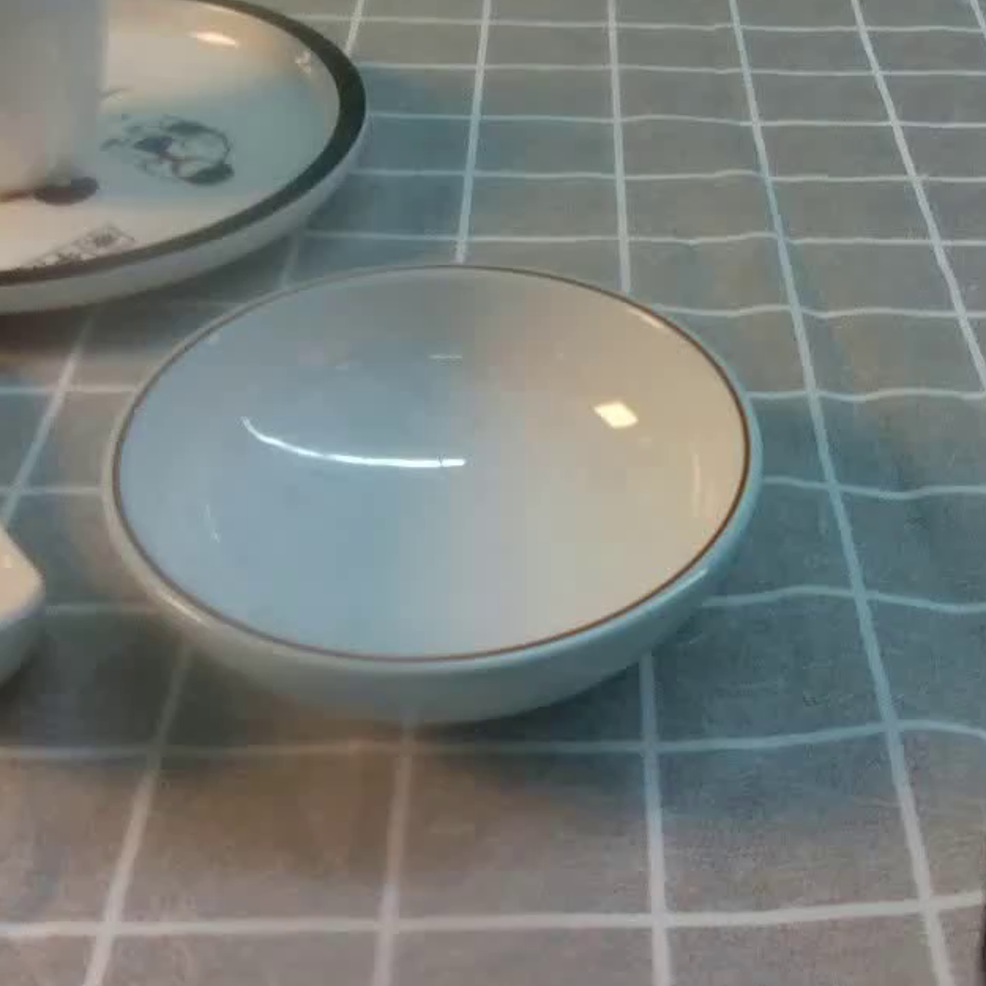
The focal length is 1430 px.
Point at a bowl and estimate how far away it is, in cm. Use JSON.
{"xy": [431, 481], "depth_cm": 32.4}
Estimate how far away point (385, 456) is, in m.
0.324
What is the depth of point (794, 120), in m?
0.466
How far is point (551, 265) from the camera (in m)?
0.397
